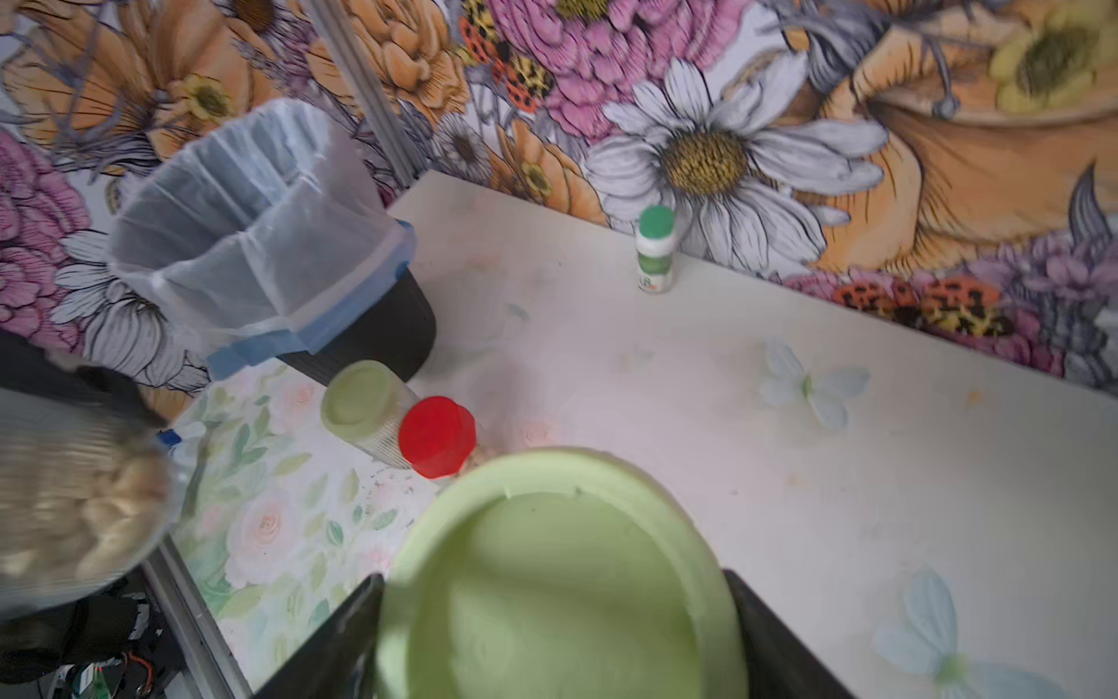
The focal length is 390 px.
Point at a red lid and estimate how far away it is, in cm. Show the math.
Location: (437, 428)
Endpoints: (405, 416), (466, 457)
Apparent span = √((466 − 405)² + (457 − 416)²) = 73 px
True span ≈ 7.0 cm
Distance from the camera = focal length × true span / apparent span = 390 × 7.0 / 73 = 37.4 cm
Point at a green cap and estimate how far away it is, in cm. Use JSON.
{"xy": [658, 219], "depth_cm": 46.2}
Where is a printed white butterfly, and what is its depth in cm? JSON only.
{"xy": [793, 384], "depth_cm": 44.3}
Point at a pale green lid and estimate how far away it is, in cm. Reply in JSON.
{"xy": [358, 401], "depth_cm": 39.6}
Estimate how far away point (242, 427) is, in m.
0.585
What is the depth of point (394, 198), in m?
0.843
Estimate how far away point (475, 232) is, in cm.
68.1
